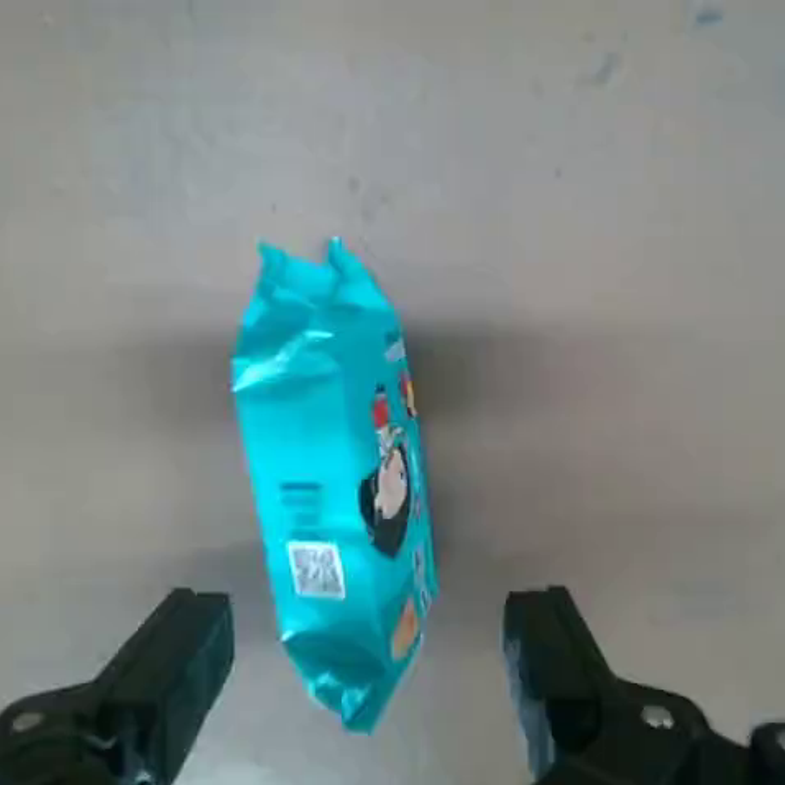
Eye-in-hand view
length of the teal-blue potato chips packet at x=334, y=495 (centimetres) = 12.2
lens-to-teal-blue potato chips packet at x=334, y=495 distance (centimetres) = 15.9
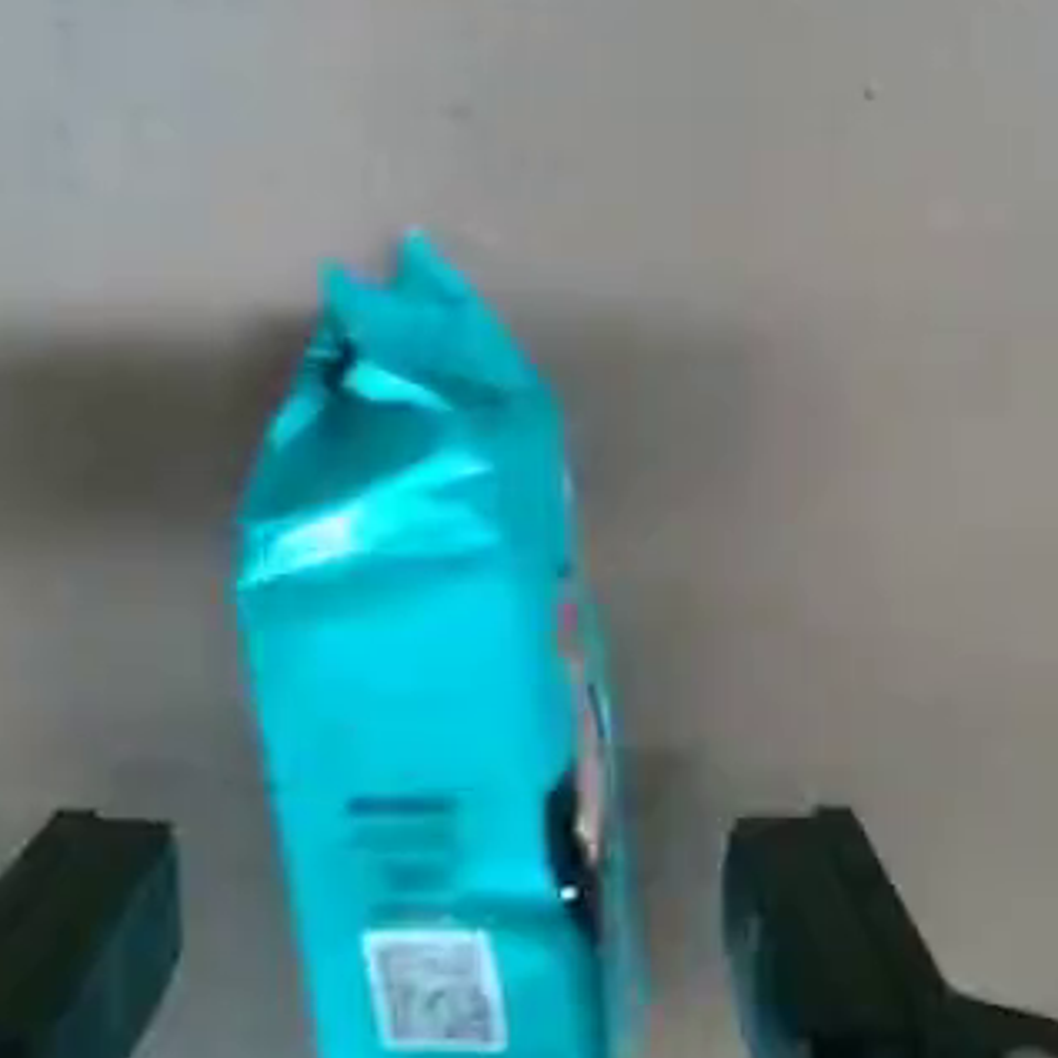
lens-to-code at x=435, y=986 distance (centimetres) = 14.7
